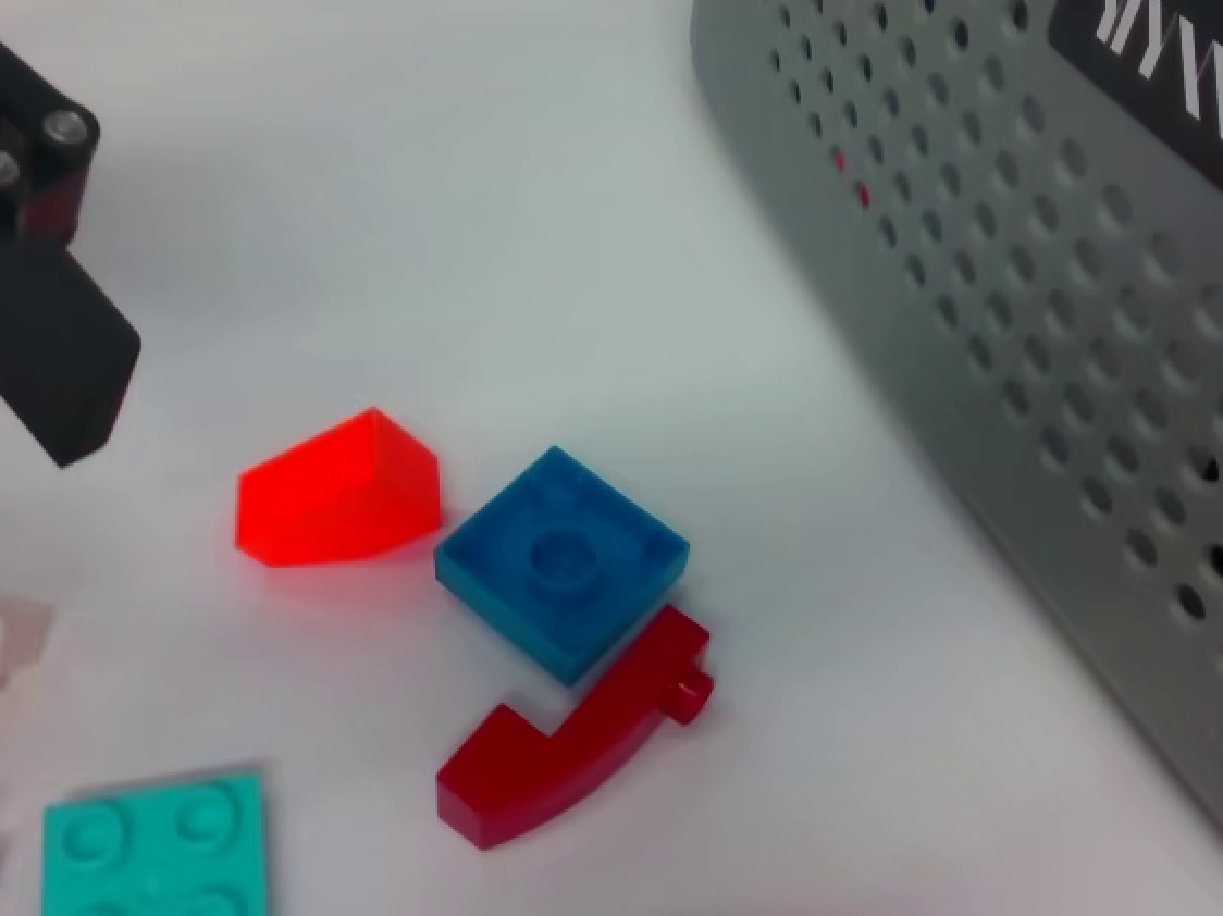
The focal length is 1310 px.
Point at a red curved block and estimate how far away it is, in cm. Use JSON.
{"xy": [514, 775], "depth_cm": 20.1}
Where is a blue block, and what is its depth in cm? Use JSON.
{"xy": [562, 558], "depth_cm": 22.9}
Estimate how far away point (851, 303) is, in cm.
26.2
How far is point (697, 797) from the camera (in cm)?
21.4
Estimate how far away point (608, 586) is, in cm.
22.6
